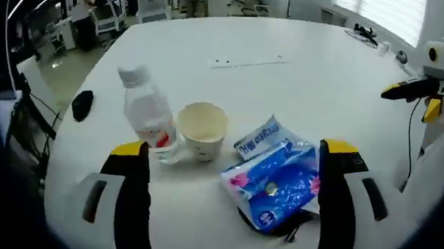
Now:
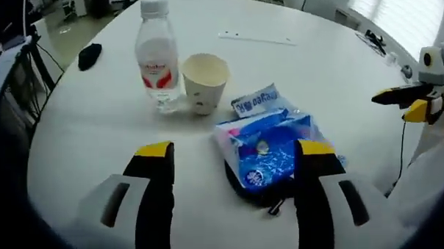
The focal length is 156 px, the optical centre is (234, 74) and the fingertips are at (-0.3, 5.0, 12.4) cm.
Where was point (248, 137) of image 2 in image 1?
[256, 185]
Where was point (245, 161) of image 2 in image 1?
[257, 204]
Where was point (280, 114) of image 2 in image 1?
[284, 148]
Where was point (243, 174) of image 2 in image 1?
[256, 217]
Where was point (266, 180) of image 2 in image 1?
[278, 217]
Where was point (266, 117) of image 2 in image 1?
[271, 155]
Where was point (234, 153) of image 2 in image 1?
[245, 202]
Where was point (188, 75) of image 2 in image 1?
[186, 133]
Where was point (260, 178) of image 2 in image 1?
[272, 217]
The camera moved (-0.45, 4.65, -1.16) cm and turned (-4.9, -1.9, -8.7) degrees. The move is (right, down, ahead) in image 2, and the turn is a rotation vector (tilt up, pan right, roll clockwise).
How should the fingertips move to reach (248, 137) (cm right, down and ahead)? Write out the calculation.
Match in image 1: (256, 185)
Lens distortion: too large to triangulate
Depth by eye ≈ 16.5 cm
Right of the camera ≈ 1.7 cm
Down from the camera ≈ 7.1 cm
Offset = (right, down, depth) - fingertips = (1.7, 7.1, 16.5) - (-0.3, 5.0, 12.4) = (2.0, 2.1, 4.1) cm
Between the fingers? no
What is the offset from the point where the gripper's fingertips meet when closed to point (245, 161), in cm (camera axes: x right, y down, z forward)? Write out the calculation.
Match in image 1: (257, 204)
Lens distortion: too large to triangulate
Depth by eye ≈ 15.9 cm
Right of the camera ≈ 1.4 cm
Down from the camera ≈ 10.0 cm
Offset = (right, down, depth) - fingertips = (1.4, 10.0, 15.9) - (-0.3, 5.0, 12.4) = (1.7, 5.0, 3.5) cm
Between the fingers? no
